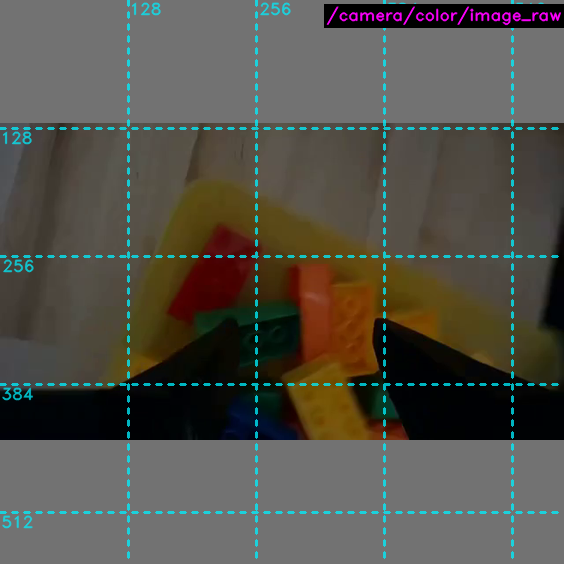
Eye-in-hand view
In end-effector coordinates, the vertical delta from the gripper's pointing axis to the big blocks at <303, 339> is 3.6 cm down.
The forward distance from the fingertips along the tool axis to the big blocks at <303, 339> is 5.6 cm.
